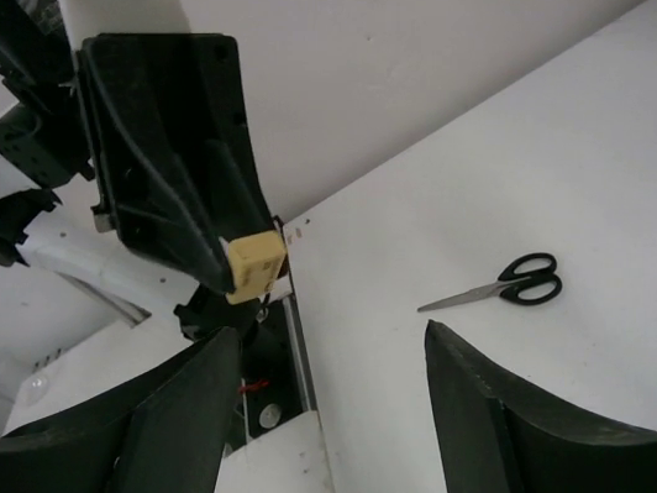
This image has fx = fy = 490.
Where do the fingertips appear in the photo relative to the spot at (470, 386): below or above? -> above
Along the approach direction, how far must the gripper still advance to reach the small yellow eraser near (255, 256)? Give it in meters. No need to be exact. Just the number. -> 0.06
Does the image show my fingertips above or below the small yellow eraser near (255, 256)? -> below
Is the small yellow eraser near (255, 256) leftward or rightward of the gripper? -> left
